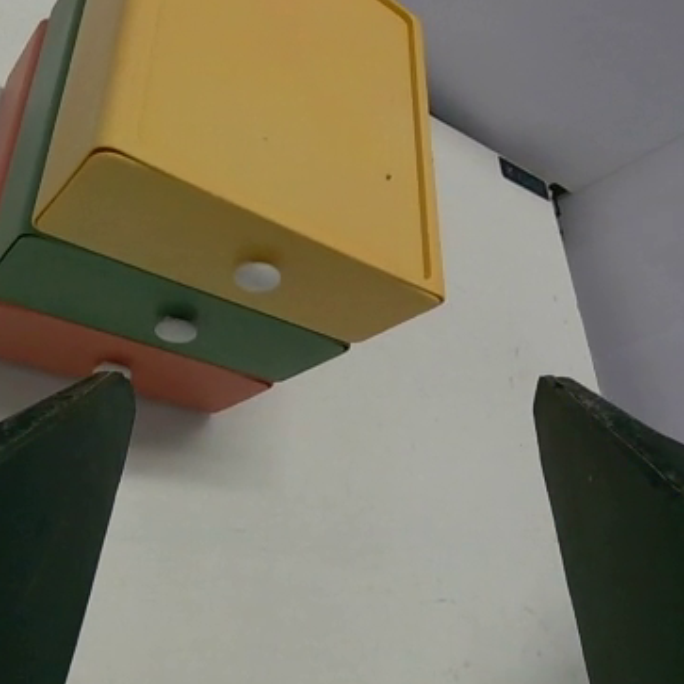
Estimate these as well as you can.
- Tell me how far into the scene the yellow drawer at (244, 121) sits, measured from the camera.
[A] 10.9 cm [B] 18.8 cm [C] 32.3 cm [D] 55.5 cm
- C
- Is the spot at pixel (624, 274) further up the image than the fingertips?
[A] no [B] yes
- B
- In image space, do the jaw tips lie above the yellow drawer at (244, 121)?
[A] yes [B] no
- B
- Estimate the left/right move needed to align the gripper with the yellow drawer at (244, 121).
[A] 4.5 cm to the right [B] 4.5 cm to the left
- B
